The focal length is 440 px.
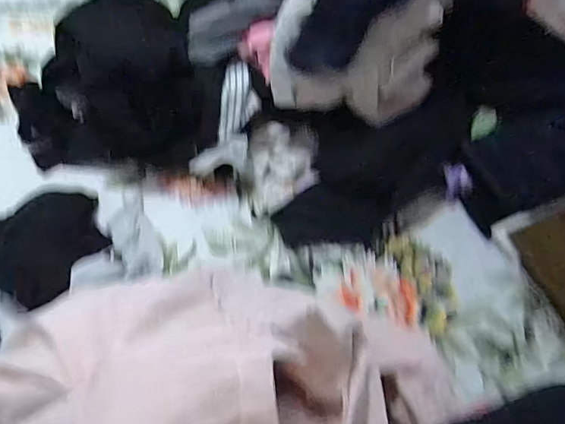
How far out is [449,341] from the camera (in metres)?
0.608

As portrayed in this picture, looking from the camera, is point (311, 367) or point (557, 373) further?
point (557, 373)

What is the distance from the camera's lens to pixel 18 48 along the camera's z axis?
892mm

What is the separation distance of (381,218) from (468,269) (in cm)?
14.8

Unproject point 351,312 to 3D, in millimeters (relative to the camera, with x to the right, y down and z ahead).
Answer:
(97, 141, 622)

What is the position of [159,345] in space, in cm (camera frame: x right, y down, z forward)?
(-8.7, 9.4, 30.8)

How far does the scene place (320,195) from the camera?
72.9 cm

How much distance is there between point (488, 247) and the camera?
700 mm

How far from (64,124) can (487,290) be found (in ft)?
2.405

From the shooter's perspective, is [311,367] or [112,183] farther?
[112,183]

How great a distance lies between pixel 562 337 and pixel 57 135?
2.723 feet

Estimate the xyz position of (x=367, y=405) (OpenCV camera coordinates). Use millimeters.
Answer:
(91, 208, 480)

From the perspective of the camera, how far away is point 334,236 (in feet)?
2.302

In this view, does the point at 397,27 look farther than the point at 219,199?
No

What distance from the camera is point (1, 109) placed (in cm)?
78.9

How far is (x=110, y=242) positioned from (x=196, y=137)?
0.726 ft

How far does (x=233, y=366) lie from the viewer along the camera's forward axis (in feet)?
0.995

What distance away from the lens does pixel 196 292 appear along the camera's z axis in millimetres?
515

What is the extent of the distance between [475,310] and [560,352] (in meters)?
0.115

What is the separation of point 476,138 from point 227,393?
0.646m

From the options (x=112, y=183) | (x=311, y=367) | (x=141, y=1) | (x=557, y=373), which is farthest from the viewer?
(x=141, y=1)

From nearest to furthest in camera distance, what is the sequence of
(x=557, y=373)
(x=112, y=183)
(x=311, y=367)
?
(x=311, y=367) < (x=557, y=373) < (x=112, y=183)

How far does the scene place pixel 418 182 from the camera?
0.722 meters
